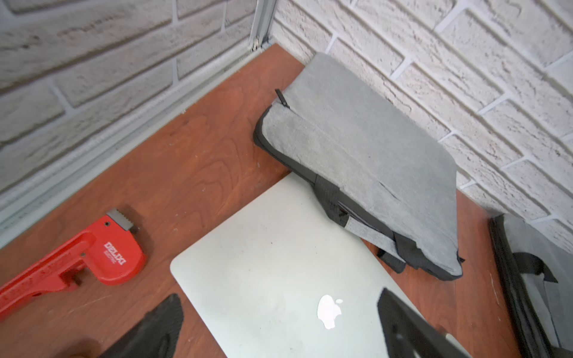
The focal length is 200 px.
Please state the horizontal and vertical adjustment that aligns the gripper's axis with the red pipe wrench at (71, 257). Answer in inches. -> 7.4 in left, 1.9 in down
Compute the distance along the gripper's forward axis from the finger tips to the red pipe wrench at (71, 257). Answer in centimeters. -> around 6.9 cm
